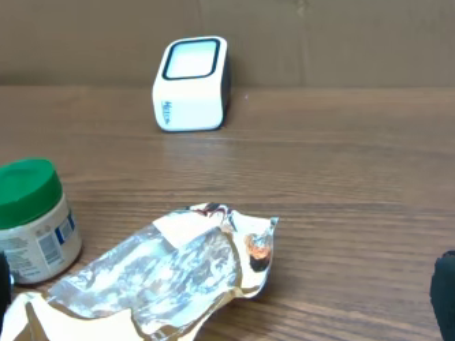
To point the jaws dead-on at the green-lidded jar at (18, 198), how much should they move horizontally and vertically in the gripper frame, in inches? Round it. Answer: Left 6 in and down 5 in.
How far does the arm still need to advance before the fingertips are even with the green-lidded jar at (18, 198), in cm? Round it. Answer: ~20 cm.
